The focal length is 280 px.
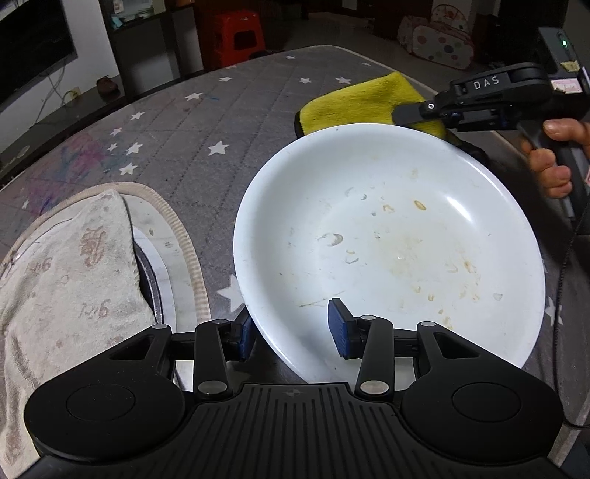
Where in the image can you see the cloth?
(360,104)

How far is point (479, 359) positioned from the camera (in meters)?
0.062

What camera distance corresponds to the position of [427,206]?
0.706 feet

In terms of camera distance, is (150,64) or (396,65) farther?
(396,65)

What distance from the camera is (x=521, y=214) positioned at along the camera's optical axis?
0.165 meters

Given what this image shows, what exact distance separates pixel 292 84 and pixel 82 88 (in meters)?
1.985

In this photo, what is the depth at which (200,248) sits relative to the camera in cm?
20.1

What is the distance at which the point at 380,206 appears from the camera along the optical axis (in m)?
0.216

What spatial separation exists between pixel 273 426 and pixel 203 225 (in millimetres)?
186

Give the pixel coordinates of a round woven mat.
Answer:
[184, 240]

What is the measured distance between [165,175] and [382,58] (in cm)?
261.2

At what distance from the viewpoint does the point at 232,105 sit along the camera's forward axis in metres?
0.321

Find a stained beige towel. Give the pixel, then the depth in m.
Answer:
[62,280], 0.185 m

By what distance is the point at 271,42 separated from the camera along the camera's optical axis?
6.293 feet

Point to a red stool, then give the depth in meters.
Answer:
(239, 34), 1.503 meters

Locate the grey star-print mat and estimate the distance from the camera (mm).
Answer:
(192, 147), 271 mm

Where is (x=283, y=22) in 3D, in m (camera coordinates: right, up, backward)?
(-0.127, 2.853, -2.736)

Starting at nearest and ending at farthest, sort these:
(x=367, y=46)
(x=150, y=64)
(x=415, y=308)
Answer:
(x=415, y=308)
(x=150, y=64)
(x=367, y=46)

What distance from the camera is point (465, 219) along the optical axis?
0.670 feet

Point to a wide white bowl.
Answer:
[390,235]

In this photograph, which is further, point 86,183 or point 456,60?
point 456,60

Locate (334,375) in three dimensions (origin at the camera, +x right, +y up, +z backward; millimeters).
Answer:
(18, -60, -114)

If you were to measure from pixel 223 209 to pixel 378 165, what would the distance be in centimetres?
13.7
